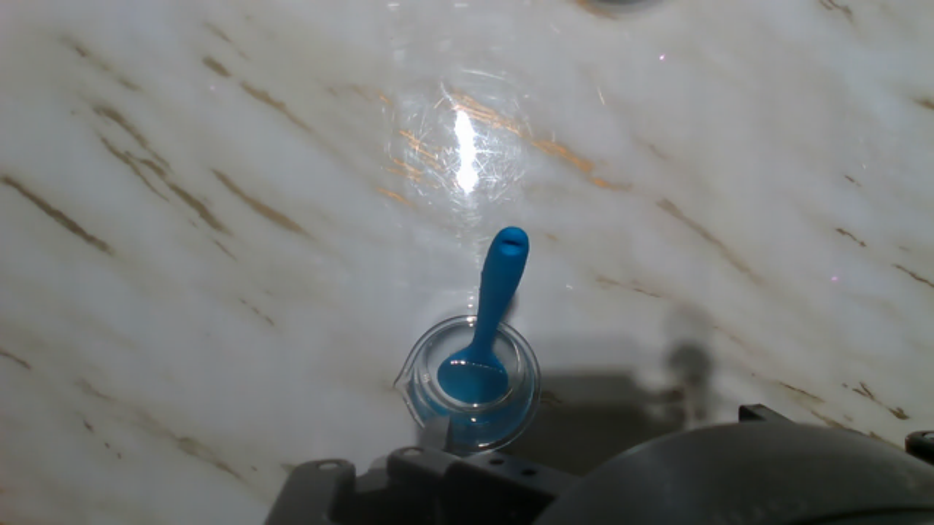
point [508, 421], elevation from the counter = 0.015 m
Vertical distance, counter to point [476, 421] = 0.022 m
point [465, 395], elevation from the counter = 0.023 m
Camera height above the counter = 0.423 m
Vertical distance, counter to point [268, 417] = 0.000 m
